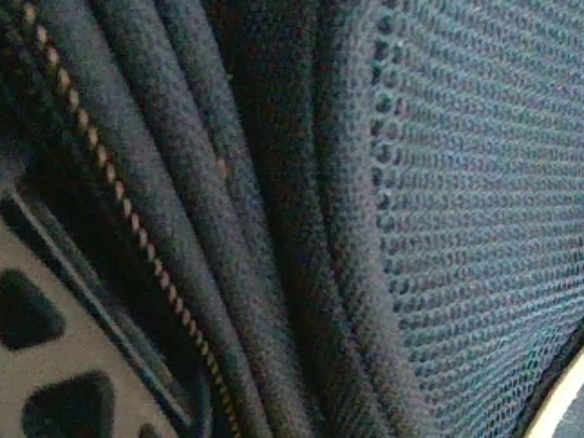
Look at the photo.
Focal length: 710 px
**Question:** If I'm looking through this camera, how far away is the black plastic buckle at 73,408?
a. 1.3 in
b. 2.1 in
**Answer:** b. 2.1 in

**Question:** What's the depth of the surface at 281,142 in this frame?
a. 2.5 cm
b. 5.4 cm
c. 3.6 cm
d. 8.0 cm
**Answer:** d. 8.0 cm

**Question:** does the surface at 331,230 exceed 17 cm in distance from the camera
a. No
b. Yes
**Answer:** a. No

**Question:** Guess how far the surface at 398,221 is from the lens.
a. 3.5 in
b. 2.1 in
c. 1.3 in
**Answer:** a. 3.5 in

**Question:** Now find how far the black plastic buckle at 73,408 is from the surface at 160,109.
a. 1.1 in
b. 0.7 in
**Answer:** a. 1.1 in

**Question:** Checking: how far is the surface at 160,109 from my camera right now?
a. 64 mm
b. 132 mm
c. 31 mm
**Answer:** a. 64 mm

